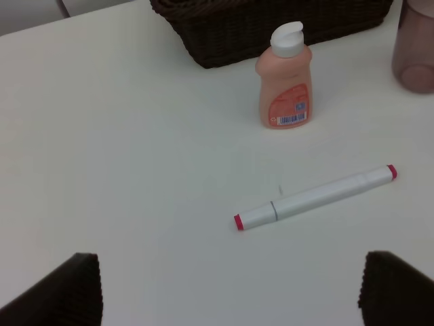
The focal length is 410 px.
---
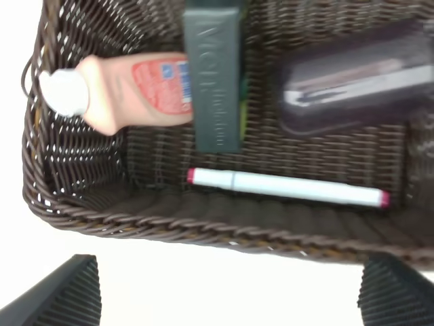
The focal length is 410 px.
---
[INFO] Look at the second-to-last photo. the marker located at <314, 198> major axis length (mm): 156
